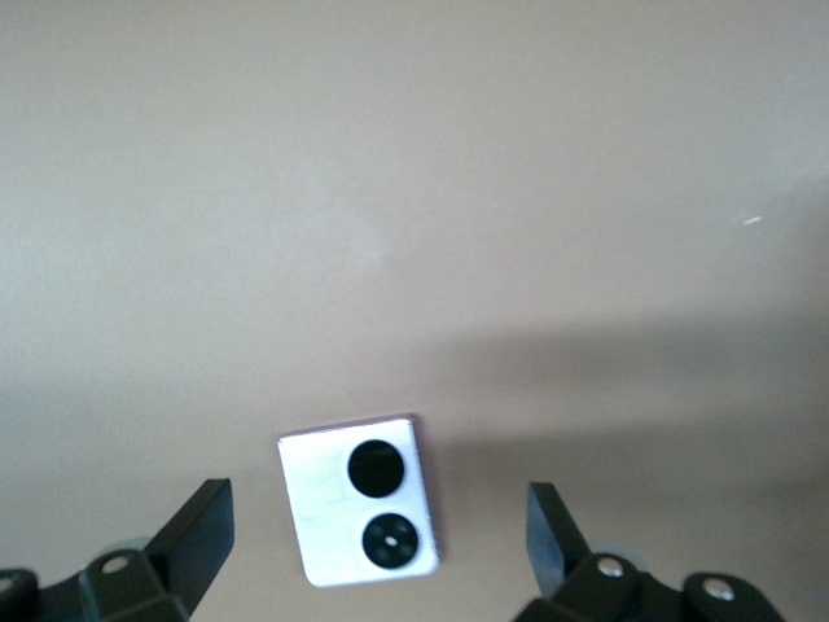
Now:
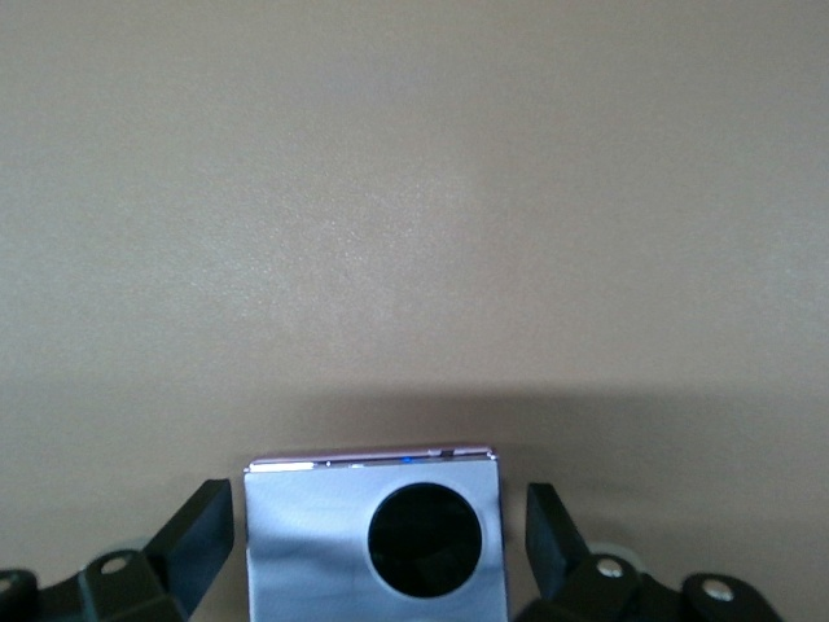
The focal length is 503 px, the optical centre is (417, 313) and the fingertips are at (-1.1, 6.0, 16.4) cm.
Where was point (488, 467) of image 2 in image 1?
[404, 424]
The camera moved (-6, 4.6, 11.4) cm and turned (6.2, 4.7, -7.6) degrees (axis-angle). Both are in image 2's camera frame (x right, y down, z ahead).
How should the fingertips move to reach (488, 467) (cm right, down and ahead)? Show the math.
Same point in image 1: (404, 424)
Lens distortion: small
Without the rotation = (404, 424) rotated by (-6.2, -4.7, 7.6) degrees = (343, 478)
Shift in x = 343 - 488 = -145 px
Pixels from centre = 343 - 417 = -74 px
Depth = (focal length × move right - pixels from centre × move ahead) / shift = (503 × (-6) - (-74) × 11.4) / (-145) = (-3018 - (-843.6)) / (-145) = -2174.4 / (-145) = 15.0 cm
Right of the camera = (x - centre x) × depth / focal length = (488 - 417) × 15.0 / 503 = 2.1 cm
Down from the camera = (y - centre y) × depth / focal length = (467 - 313) × 15.0 / 503 = 4.6 cm
From the fingertips = (right, down, depth) - fingertips = (2.1, 4.6, 15.0) - (-1.1, 6.0, 16.4) = (3.2, -1.4, -1.4) cm
Between the fingers? maybe
